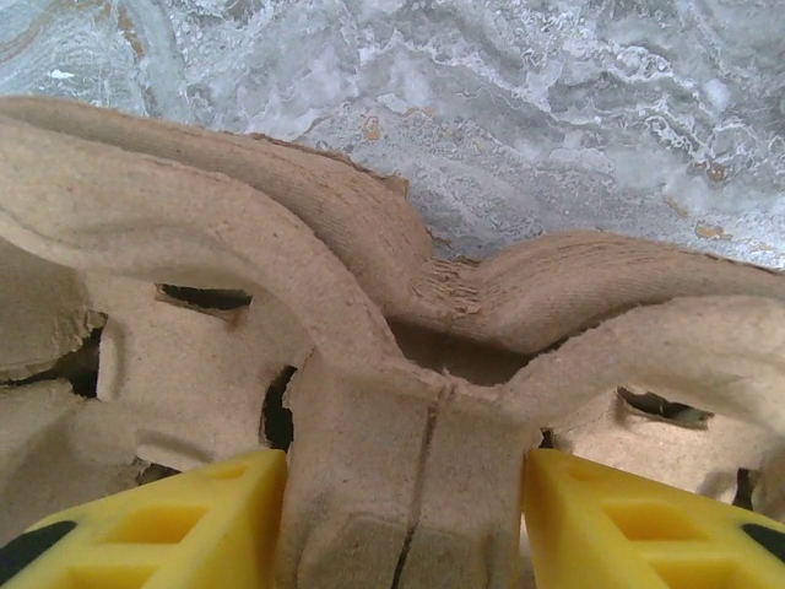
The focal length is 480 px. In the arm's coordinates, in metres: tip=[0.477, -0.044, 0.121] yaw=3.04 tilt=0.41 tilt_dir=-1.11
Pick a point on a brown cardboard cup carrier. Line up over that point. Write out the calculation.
Brown cardboard cup carrier: at (405, 479)
Where the gripper would land: (405, 476)
Gap right in the image ≈ 0.007 m
Gap up in the image ≈ 0.014 m
Image right, in the arm's axes = (cos(yaw), sin(yaw)) = (cos(3.04), sin(3.04)) = (-0.995, 0.101)
Image up, in the arm's axes = (-sin(yaw), cos(yaw)) = (-0.101, -0.995)
Move = gap right · image right + gap up · image up = 0.007 · (-0.995, 0.101) + 0.014 · (-0.101, -0.995) = (-0.008, -0.013) m
Target = tip + move = (0.477, -0.044) + (-0.008, -0.013) = (0.469, -0.057) m
Length of the move = √((-0.008)² + (-0.013)²) = 0.015 m
Lined up before the move (within 0.02 m)? 0.015 < 0.02, so yes
